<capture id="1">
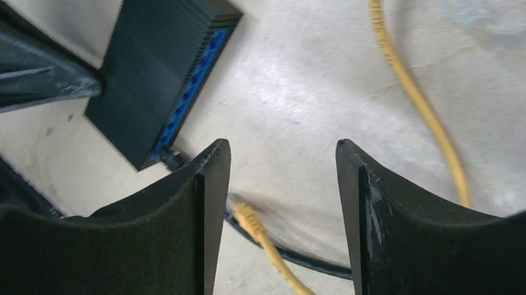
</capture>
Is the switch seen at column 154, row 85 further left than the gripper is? Yes
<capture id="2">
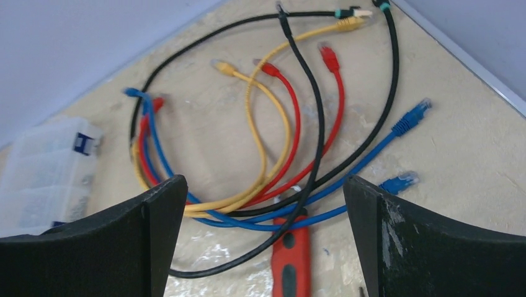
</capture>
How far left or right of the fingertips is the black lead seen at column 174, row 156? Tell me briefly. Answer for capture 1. 8.0 centimeters left or so.
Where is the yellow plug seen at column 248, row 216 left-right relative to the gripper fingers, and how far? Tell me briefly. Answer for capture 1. About 2.5 centimeters left.
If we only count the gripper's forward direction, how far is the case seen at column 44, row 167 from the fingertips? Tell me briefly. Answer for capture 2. Around 15.1 centimeters forward.
